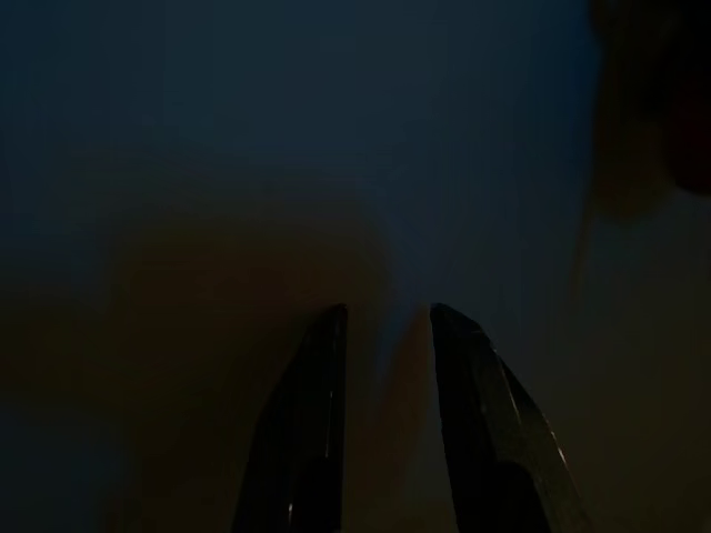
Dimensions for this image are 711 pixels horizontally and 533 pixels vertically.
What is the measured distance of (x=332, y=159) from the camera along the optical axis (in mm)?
93

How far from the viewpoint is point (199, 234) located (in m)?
0.086

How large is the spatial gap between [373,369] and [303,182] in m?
0.042

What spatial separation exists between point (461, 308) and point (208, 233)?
0.170 feet

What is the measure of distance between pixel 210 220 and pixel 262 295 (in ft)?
0.067

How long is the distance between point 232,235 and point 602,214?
4.00 inches

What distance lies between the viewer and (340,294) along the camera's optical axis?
89 millimetres

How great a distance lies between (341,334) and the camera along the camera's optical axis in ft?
0.278

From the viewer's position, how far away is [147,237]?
0.282 ft

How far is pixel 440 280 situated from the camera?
0.295ft

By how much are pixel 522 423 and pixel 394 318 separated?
32mm

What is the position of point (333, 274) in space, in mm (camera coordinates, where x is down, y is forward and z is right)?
(1, 96, -5)

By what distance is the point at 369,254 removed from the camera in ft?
0.286

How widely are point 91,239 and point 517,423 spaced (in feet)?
0.266

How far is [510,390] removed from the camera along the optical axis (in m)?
0.080

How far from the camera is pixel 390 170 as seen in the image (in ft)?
0.333

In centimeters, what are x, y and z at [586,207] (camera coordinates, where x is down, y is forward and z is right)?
(-1.7, 11.9, 6.2)

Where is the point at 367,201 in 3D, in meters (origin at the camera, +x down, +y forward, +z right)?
(-0.013, 0.087, 0.002)

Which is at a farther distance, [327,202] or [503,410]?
[327,202]
